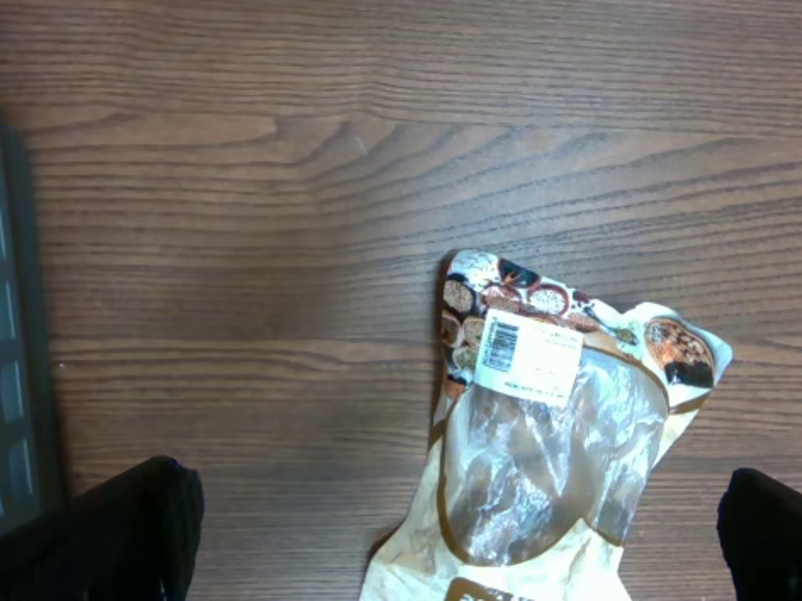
fingertips → the white barcode label located at (530, 348):
17.9cm
gripper advance to level with the snack bag located at (580, 381):
15.5cm
end effector lateral offset to the snack bag located at (580, 381):
Right by 6.1cm
